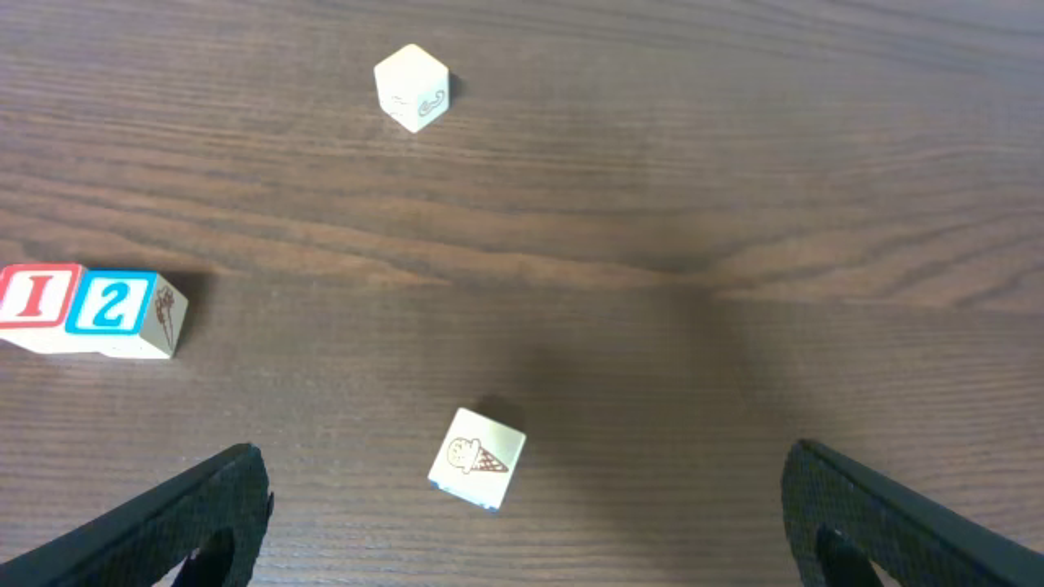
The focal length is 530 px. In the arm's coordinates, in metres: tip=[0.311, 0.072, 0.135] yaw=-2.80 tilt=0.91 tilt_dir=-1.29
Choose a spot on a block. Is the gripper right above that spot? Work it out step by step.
Block: pixel (411, 75)
Where the gripper would land: (489, 531)
Gap right in the picture ≈ -0.051 m
Gap up in the picture ≈ 0.225 m
Picture right, in the arm's axes = (cos(yaw), sin(yaw)) = (cos(-2.80), sin(-2.80)) = (-0.942, -0.335)
Picture up, in the arm's axes = (-sin(yaw), cos(yaw)) = (0.335, -0.942)
Move = gap right × picture right + gap up × picture up = -0.051 × (-0.942, -0.335) + 0.225 × (0.335, -0.942) = (0.123, -0.195) m
Target = tip + move = (0.311, 0.072) + (0.123, -0.195) = (0.434, -0.123) m
Length of the move = √(0.123² + (-0.195)²) = 0.231 m
Lined up (within 0.02 m)? 0.231 ≥ 0.02, so no
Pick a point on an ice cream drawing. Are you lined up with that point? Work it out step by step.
Ice cream drawing: pixel (468, 457)
Where the gripper would land: (489, 531)
Gap right in the picture ≈ -0.010 m
Gap up in the picture ≈ 0.026 m
Picture right, in the arm's axes = (cos(yaw), sin(yaw)) = (cos(-2.80), sin(-2.80)) = (-0.942, -0.335)
Picture up, in the arm's axes = (-sin(yaw), cos(yaw)) = (0.335, -0.942)
Move = gap right × picture right + gap up × picture up = -0.010 × (-0.942, -0.335) + 0.026 × (0.335, -0.942) = (0.018, -0.021) m
Target = tip + move = (0.311, 0.072) + (0.018, -0.021) = (0.329, 0.051) m
Length of the move = √(0.018² + (-0.021)²) = 0.028 m
Lined up (within 0.02 m)? 0.028 ≥ 0.02, so no
